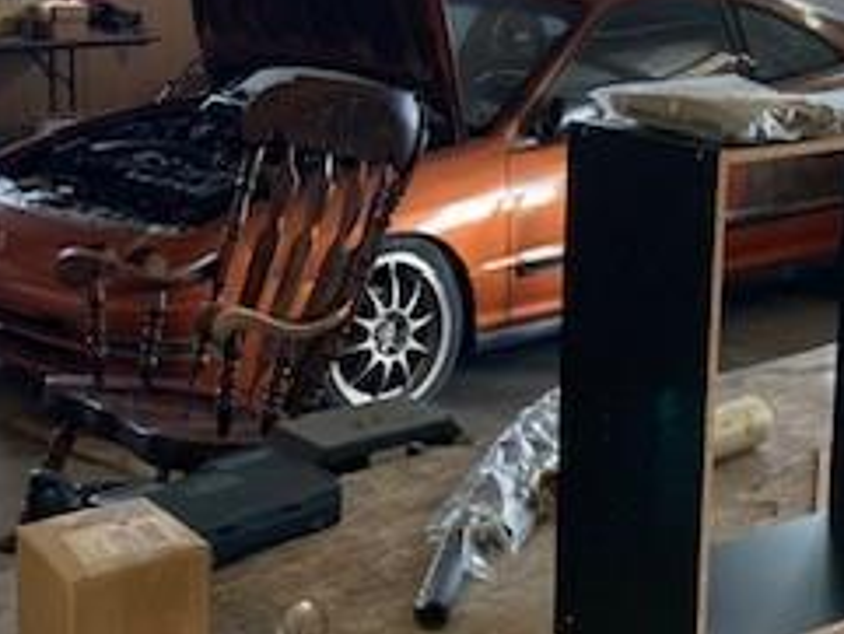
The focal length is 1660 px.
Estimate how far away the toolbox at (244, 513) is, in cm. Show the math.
Edges: (147, 490), (342, 505)
Real span: about 32.1 cm
Span in the image = sqrt((342 - 147)^2 + (505 - 490)^2) = 196 px
Distance from the camera = focal length * real span / span in the image = 1660 * 32.1 / 196 = 271.9 cm
